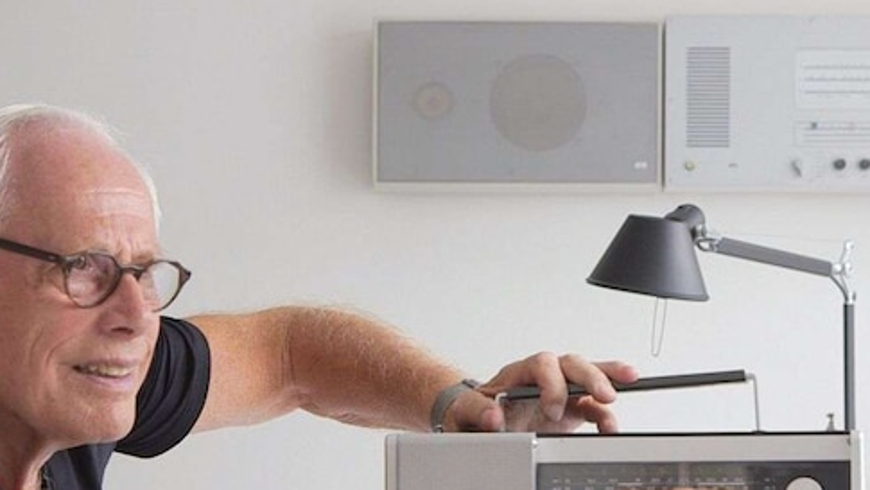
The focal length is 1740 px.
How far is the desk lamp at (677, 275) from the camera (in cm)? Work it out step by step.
Edges: (588, 275), (856, 427)
Actual size ≈ 39.1 cm
Size in the image = sqrt((856 - 588)^2 + (427 - 275)^2) = 308 px
Depth = focal length * actual size / size in the image = 1740 * 39.1 / 308 = 220.9 cm
